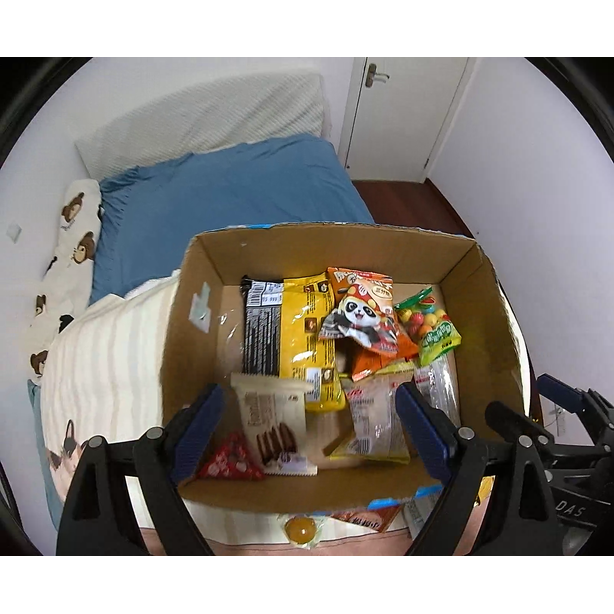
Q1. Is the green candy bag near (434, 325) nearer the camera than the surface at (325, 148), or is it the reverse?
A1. The green candy bag near (434, 325)

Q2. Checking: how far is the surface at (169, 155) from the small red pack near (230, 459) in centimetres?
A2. 150.3 centimetres

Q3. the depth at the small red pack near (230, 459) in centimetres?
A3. 18.9 centimetres

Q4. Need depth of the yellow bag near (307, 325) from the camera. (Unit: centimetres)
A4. 25.0 centimetres

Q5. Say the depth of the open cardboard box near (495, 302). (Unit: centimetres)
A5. 21.0 centimetres

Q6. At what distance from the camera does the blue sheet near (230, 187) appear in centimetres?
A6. 86.9 centimetres

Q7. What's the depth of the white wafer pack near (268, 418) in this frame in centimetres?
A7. 20.3 centimetres

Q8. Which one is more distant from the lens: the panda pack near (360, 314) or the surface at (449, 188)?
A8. The surface at (449, 188)

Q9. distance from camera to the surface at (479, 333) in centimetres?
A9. 23.7 centimetres

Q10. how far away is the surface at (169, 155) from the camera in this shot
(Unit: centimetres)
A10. 94.1 centimetres

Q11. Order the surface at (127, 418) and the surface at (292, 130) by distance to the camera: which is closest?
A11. The surface at (127, 418)

